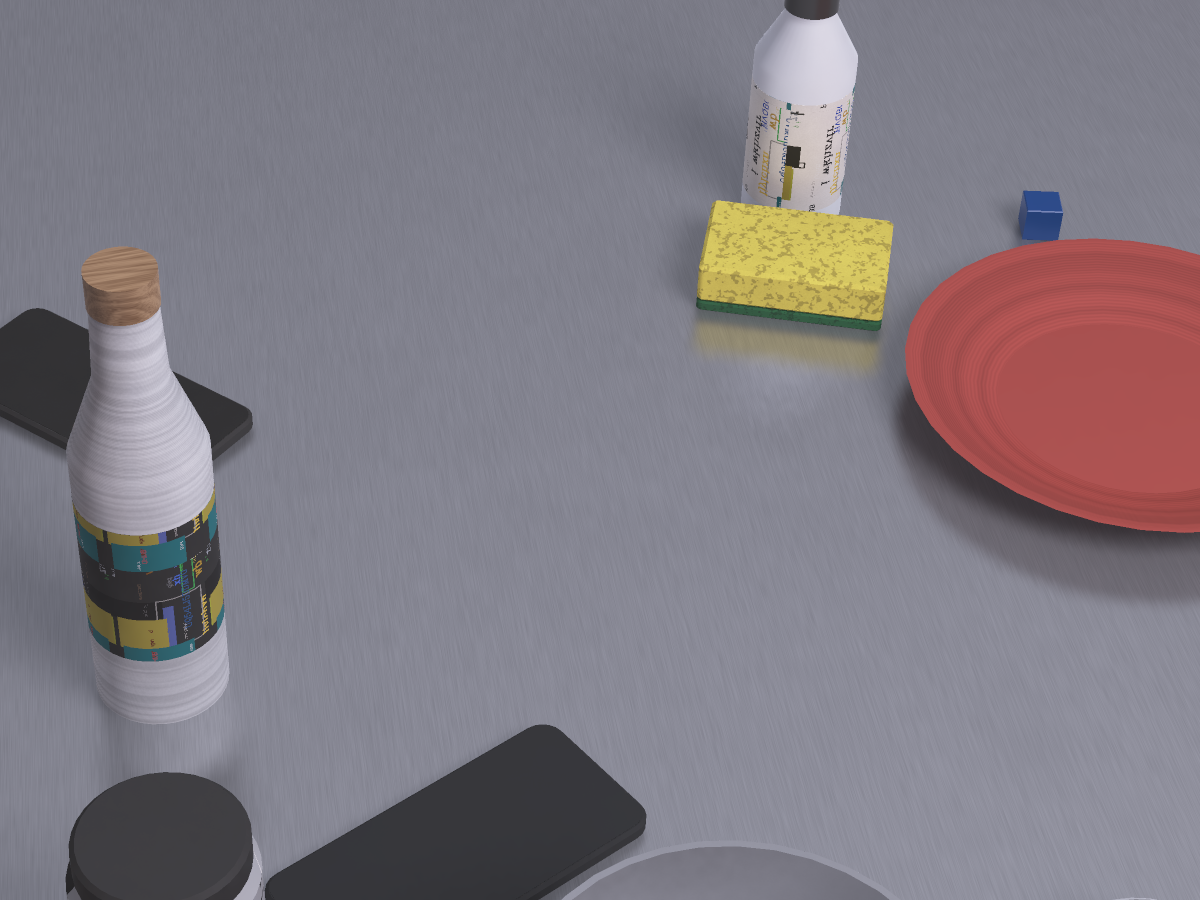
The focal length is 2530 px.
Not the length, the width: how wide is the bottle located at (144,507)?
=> 6 centimeters
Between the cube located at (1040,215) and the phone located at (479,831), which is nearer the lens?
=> The phone
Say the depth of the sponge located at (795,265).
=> 136 centimeters
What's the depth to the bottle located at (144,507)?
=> 105 centimeters
